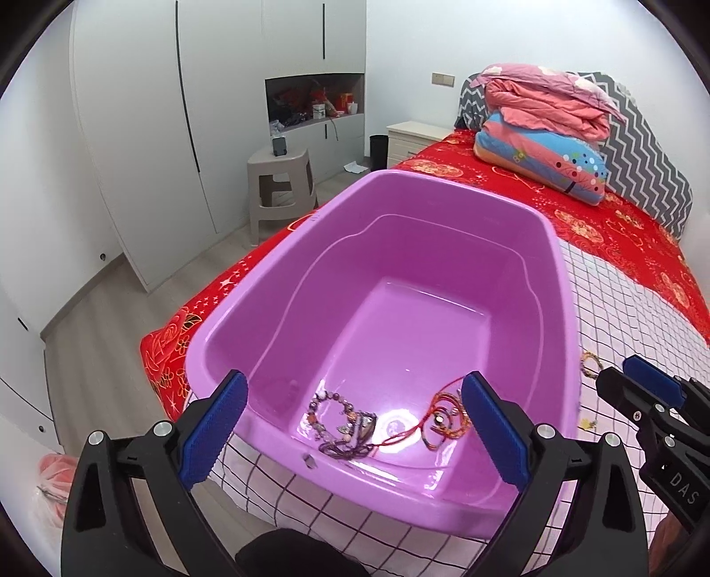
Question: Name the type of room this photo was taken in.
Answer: A bedroom

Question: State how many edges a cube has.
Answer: Twelve edges

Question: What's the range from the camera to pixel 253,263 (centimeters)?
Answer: That's 49.6cm.

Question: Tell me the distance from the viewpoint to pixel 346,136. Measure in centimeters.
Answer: The camera is 195.1cm from pixel 346,136.

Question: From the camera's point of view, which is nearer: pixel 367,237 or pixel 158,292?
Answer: Closer: pixel 367,237

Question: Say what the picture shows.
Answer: A purple plastic tub holding beaded bracelets and red cord sits on a bed, with gripper jaws in the foreground.

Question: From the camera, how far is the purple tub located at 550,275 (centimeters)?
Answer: Around 21.9cm.

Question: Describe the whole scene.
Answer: A large purple tub with some bracelets inside rests on a bed with a red patterned cover and a checked white cloth. Folded bedding is piled near the zigzag-patterned headboard, and white cabinets and a plastic stool stand in the background. Black gripper jaws with blue pads reach in from the bottom and right edges.

